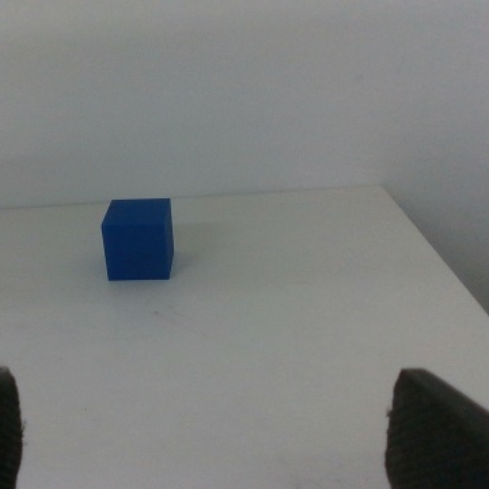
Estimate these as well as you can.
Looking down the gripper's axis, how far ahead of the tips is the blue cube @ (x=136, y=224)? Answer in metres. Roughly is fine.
0.34 metres

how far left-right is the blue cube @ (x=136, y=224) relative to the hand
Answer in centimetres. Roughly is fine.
Left by 3 centimetres

